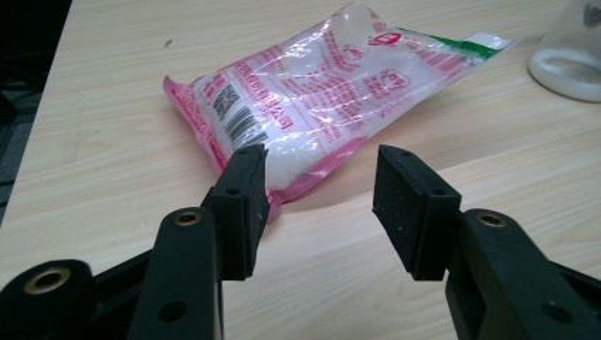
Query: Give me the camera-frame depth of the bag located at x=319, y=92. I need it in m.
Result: 0.196 metres
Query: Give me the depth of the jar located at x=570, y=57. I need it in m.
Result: 0.260 metres
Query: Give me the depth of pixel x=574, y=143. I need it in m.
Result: 0.238 metres
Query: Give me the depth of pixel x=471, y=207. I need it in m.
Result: 0.200 metres
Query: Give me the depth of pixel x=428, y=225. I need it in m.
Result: 0.080 metres
